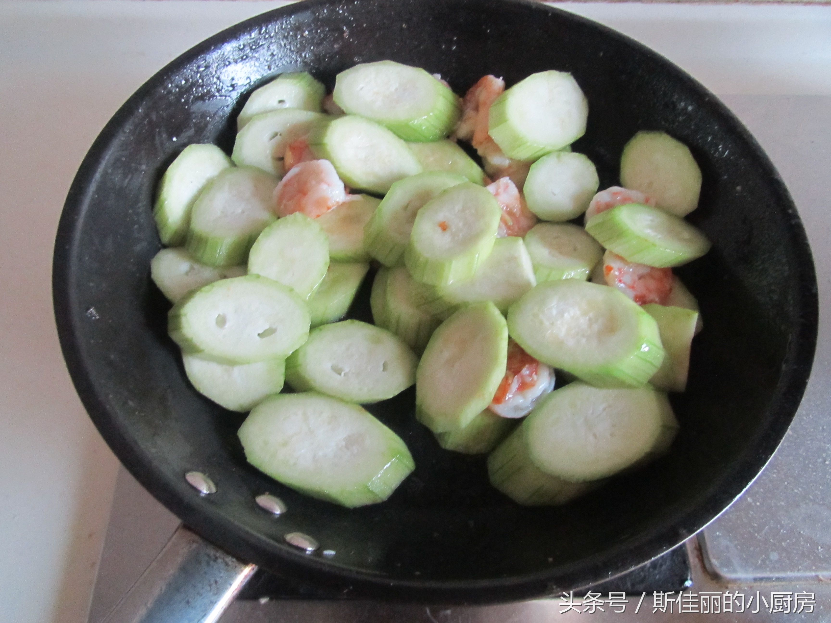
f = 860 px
[request] Which is the more faraway one, the spot at pixel (456,138) or the pink shrimp tail seen at (309,189)?
[reply] spot at pixel (456,138)
[request] What is the depth value of the zucchini slice with green skin seen at (326,448)? Use millimeters.
[reply] 314
[request] Checking: how far is the cooked shrimp seen at (521,384) from the pink shrimp tail seen at (309,189)? Use millimeters.
[reply] 114
[request] Camera-to-cooked shrimp seen at (521,384) range? Use millimeters.
[reply] 318
[request] In this picture, how far from the camera is the spot at pixel (186,70)? Use millimeters.
[reply] 348
[request] What's the depth to the spot at pixel (252,382)? Use millimeters.
[reply] 326
[request] How far into the scene is the spot at pixel (459,392), counting from the camera? Use millimeters.
[reply] 310
[request] dist the spot at pixel (456,138) to the zucchini slice with green skin seen at (326,448)? Use millimeters.
[reply] 163
